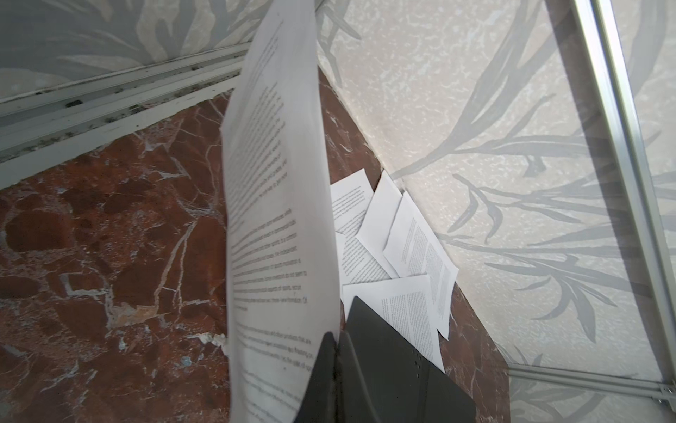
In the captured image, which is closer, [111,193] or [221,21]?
[111,193]

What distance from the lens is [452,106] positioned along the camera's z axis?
484 mm

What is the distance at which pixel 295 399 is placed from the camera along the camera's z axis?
0.357ft

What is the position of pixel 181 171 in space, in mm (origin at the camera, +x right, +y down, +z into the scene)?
(-181, -42, 275)

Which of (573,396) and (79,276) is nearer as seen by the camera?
(79,276)

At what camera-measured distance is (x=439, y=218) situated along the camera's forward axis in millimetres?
650

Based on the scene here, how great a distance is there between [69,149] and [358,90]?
0.488 metres

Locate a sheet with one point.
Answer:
(274, 219)

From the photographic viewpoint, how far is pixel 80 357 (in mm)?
190

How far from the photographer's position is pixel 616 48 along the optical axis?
32.4 centimetres

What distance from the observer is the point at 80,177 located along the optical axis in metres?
0.217

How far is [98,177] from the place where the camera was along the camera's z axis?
22.5cm

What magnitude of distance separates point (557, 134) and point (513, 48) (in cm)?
17.0

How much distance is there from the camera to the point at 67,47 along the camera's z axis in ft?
0.766

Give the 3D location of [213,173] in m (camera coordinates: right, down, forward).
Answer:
(-0.156, -0.044, 0.300)

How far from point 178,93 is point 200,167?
99 millimetres

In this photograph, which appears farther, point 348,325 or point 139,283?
point 348,325

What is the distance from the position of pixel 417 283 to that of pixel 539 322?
471 mm
